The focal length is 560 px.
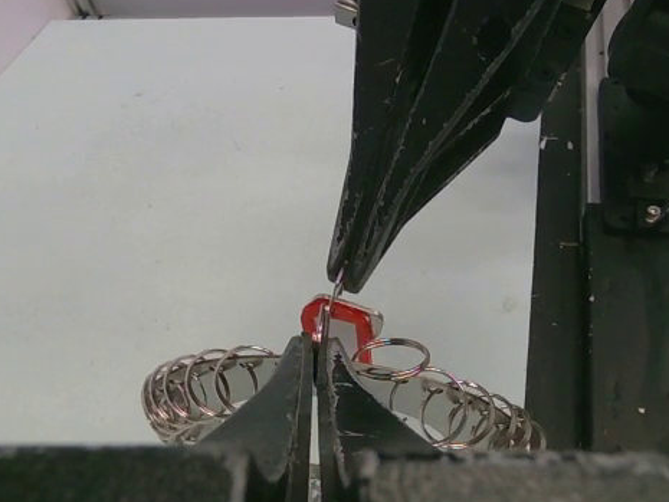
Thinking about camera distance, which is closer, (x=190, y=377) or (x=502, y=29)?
(x=502, y=29)

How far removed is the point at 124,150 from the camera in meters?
0.629

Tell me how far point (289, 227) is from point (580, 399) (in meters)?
0.278

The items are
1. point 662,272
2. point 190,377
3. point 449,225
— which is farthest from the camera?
point 449,225

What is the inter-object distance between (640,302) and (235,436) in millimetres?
408

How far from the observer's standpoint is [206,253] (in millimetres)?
508

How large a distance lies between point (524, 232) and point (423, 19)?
372 millimetres

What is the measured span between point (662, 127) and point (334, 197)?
0.918ft

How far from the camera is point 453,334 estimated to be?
0.425 metres

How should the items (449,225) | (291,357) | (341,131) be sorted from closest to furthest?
1. (291,357)
2. (449,225)
3. (341,131)

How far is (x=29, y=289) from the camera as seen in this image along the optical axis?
519mm

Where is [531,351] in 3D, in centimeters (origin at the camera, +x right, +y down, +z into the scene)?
(14.3, 7.3, 40.8)

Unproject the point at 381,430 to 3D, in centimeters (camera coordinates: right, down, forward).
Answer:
(0.7, 2.8, 8.6)

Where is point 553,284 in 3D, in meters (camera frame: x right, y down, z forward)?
(0.171, 0.026, 0.443)

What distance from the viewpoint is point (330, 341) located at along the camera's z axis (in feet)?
0.463

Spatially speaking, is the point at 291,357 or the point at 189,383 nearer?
the point at 291,357

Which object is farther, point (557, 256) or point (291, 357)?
point (557, 256)

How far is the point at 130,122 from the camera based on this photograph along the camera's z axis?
66.2cm

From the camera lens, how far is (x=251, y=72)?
0.691 metres

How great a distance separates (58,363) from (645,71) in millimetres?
513

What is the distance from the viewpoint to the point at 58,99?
0.717m

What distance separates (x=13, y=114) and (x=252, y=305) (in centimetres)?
47.4

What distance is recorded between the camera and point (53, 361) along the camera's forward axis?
46.3cm
